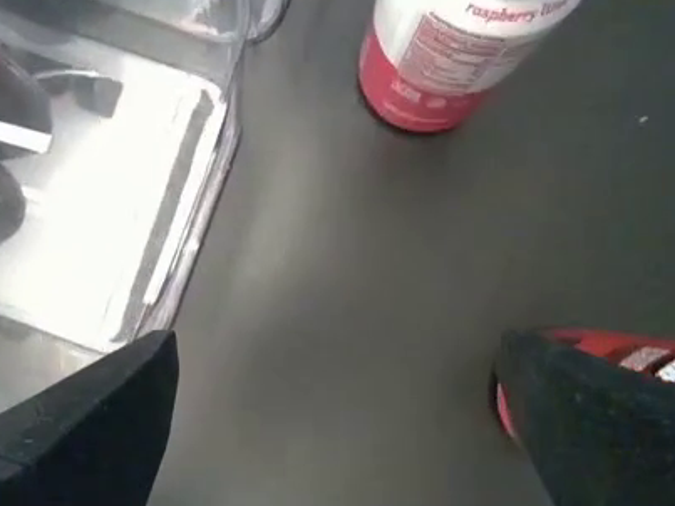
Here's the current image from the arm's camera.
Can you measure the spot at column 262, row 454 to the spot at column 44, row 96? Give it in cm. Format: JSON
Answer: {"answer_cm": 21.0}
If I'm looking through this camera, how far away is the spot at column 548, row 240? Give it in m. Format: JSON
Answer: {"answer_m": 0.283}
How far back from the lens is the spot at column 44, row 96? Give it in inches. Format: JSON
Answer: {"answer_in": 10.4}
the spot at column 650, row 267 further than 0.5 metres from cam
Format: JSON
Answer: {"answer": false}
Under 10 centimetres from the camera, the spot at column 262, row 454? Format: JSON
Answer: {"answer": false}
